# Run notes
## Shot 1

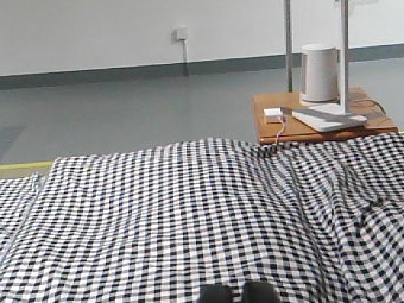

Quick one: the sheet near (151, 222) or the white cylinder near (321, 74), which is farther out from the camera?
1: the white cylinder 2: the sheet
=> 1: the white cylinder
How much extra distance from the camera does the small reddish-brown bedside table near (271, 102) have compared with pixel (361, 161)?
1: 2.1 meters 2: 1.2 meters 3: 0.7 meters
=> 3: 0.7 meters
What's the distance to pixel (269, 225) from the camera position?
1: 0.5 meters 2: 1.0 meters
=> 2: 1.0 meters
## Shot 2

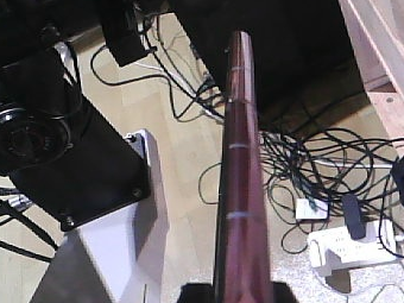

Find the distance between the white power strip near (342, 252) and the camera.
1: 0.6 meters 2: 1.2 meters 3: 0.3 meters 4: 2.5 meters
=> 2: 1.2 meters
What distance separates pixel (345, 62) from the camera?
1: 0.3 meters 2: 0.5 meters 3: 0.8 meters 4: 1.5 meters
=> 4: 1.5 meters
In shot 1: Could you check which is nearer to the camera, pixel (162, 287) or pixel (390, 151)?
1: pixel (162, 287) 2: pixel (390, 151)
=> 1: pixel (162, 287)
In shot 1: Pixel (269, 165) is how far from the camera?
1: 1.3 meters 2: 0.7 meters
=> 1: 1.3 meters
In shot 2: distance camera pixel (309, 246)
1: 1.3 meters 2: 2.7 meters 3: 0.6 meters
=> 1: 1.3 meters
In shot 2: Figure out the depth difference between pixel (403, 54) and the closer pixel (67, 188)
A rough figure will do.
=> 0.2 meters
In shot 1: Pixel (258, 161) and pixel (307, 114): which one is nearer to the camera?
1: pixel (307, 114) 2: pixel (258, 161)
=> 2: pixel (258, 161)
